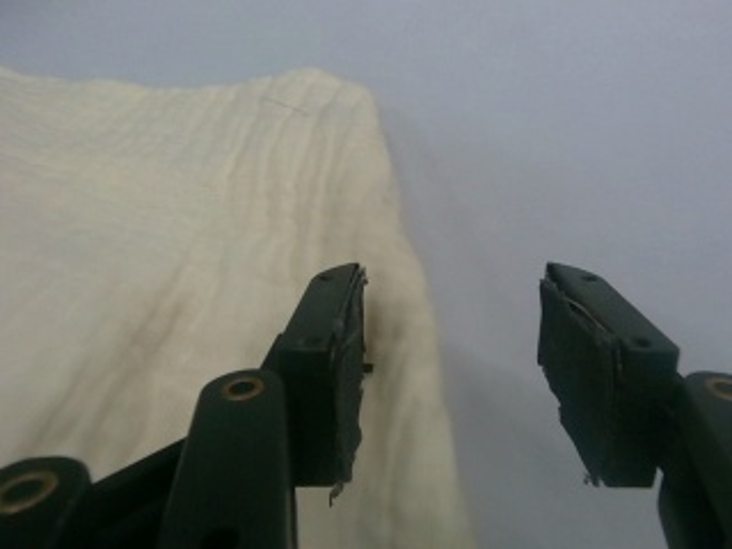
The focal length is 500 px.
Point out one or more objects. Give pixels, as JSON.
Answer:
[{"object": "cloth", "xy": [133, 321]}]

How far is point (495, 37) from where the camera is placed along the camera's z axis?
204 millimetres

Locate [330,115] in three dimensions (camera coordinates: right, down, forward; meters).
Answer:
(-0.013, -0.062, 0.195)

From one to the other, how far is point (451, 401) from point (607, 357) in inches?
2.22

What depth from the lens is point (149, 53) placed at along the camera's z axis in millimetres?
223

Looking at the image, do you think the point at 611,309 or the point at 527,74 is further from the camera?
the point at 527,74

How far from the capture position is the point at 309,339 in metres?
0.079

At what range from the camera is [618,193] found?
0.514 feet

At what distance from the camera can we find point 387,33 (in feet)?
0.699

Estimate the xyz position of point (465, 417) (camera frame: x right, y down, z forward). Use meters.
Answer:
(0.025, 0.036, 0.124)

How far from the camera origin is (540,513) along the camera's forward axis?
4.49 inches

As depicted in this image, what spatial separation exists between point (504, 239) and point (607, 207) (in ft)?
0.119

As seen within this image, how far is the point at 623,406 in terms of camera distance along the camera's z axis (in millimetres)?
67

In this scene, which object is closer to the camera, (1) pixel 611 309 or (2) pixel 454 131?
(1) pixel 611 309

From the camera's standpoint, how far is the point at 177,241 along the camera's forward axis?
0.178m

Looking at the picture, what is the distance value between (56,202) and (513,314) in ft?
0.550

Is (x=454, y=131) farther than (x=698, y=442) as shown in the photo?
Yes
